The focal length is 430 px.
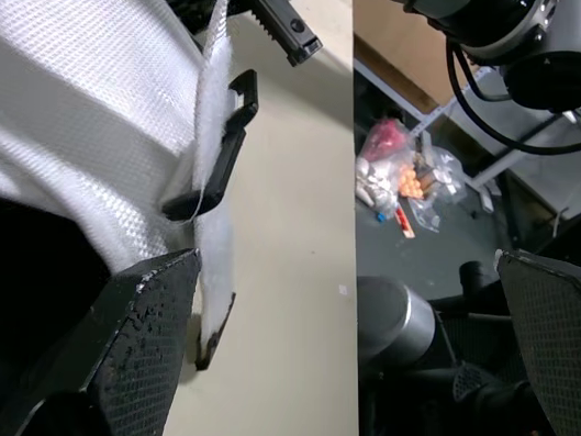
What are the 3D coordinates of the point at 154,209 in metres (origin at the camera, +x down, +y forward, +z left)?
(-0.002, 0.104, 0.032)

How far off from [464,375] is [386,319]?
0.076 meters

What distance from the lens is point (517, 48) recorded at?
10.47 inches

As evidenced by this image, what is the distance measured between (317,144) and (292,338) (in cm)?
12.5

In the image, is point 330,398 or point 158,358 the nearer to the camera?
point 158,358

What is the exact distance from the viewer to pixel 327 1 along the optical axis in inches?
14.99

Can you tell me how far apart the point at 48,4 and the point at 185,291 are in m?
0.077

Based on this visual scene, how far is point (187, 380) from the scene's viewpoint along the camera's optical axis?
137 millimetres

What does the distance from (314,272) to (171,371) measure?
0.119m

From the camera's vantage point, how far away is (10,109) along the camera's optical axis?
0.292 feet

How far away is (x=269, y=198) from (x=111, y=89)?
0.348 feet

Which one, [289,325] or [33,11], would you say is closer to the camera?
[33,11]

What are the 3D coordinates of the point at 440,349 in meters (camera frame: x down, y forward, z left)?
(0.115, 0.368, -0.131)

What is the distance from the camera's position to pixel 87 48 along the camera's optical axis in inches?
4.36

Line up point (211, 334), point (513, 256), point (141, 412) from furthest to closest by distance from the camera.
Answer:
point (211, 334) → point (513, 256) → point (141, 412)

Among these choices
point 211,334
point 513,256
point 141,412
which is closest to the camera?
point 141,412

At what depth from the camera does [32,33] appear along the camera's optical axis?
9.9cm

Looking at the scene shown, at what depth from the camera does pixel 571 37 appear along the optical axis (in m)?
0.253

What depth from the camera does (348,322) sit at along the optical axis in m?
0.194

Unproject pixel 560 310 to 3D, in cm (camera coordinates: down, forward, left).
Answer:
(1.7, 7.5, -4.9)

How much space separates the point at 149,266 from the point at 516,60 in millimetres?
281

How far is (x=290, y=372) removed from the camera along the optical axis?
0.161 m

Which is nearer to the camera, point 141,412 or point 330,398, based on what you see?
point 141,412
